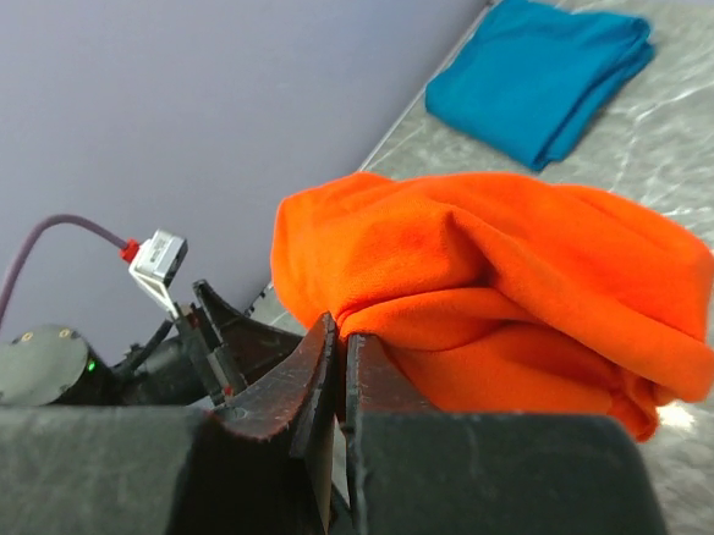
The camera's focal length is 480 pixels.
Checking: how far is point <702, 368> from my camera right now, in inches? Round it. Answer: 5 inches
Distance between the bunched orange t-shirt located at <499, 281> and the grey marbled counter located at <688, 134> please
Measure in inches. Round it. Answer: 19 inches
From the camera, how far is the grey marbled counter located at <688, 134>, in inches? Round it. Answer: 19 inches
